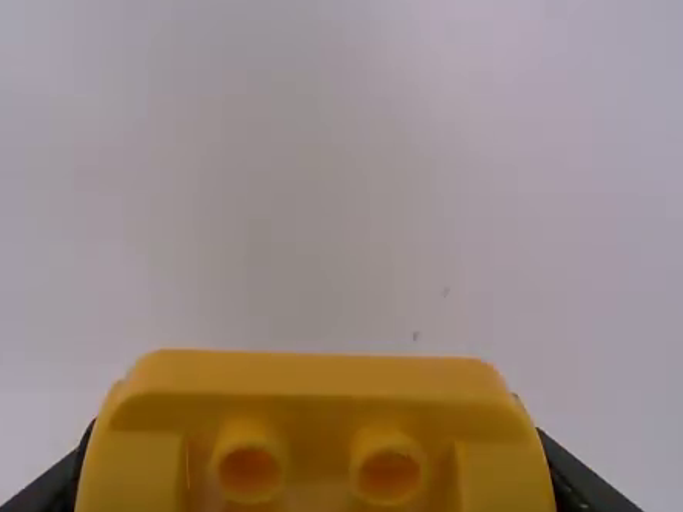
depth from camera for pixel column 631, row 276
19.3 cm.
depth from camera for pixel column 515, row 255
19.0 cm.
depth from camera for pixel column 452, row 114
17.3 cm.
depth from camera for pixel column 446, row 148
17.7 cm.
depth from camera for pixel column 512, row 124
17.4 cm.
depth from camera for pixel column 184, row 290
19.6 cm.
